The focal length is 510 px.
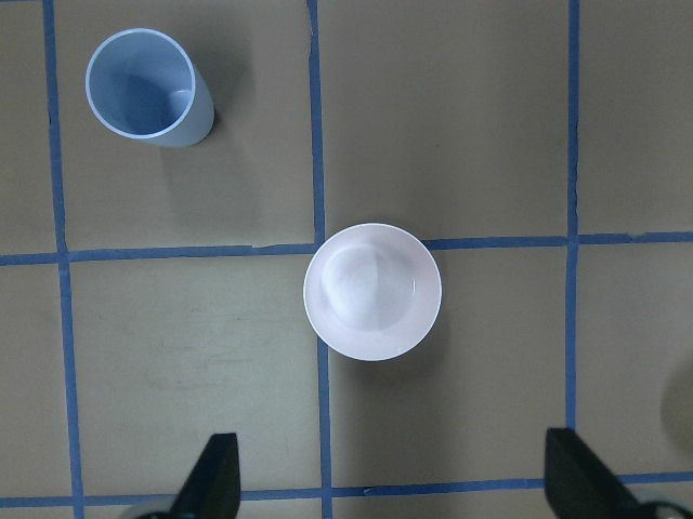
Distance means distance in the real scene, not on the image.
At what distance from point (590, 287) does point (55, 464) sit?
1.788 ft

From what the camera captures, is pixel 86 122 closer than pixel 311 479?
Yes

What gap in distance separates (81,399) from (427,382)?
33.1cm

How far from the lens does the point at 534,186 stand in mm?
463

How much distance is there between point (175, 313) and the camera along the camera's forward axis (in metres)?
0.473

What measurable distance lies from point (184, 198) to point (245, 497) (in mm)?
296

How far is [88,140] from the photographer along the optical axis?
0.450m

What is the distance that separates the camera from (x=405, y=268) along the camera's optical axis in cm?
46.2

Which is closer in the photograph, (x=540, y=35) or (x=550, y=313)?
(x=540, y=35)

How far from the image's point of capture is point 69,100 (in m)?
0.444

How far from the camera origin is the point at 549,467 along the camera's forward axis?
13.3 cm

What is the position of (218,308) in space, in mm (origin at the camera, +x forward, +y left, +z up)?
(473, 128, -47)

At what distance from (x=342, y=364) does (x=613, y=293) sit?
266 millimetres

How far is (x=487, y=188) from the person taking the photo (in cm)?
46.3

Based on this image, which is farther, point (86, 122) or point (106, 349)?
point (106, 349)

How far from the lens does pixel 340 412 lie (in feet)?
1.609

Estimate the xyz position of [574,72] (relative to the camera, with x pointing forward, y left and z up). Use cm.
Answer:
(44.8, -19.4, 16.4)

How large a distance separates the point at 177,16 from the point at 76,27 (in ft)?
0.287

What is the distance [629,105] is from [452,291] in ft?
0.755

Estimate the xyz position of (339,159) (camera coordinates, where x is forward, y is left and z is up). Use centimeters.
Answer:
(45.6, 1.4, 8.9)

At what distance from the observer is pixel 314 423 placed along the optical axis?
491 millimetres
